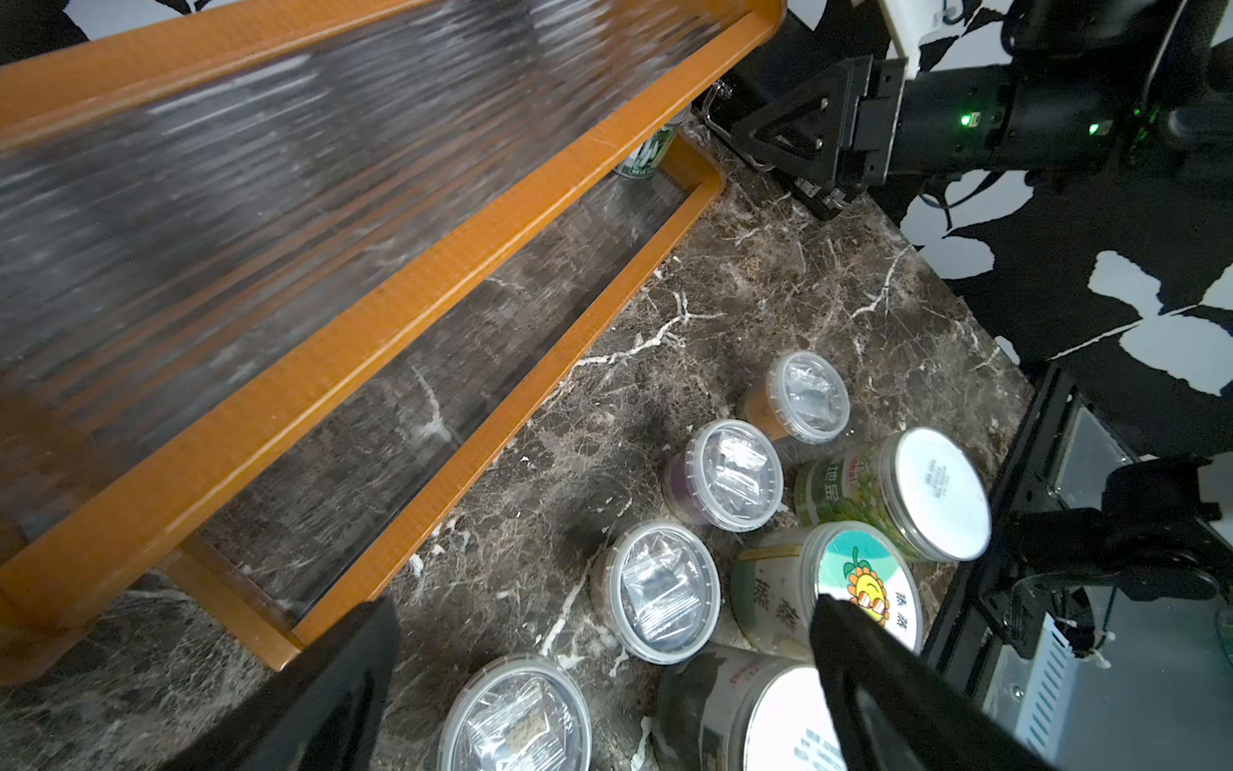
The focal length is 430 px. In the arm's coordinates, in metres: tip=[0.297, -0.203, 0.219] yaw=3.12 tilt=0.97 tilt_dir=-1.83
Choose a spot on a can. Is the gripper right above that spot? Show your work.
Can: at (841, 560)
Going straight down, the gripper lands at: (499, 607)
Gap right in the image: about 0.195 m
Gap up in the image: about 0.023 m
Image right, in the arm's axes = (cos(yaw), sin(yaw)) = (cos(3.12), sin(3.12)) = (-1.000, 0.022)
Image up, in the arm's axes = (-sin(yaw), cos(yaw)) = (-0.022, -1.000)
Move = gap right * image right + gap up * image up = 0.195 * (-1.000, 0.022) + 0.023 * (-0.022, -1.000) = (-0.196, -0.019) m
Target = tip + move = (0.297, -0.203) + (-0.196, -0.019) = (0.101, -0.222) m
Distance to move = sqrt((-0.196)^2 + (-0.019)^2) = 0.197 m
Lined up (within 0.02 m)? 0.197 >= 0.02, so no
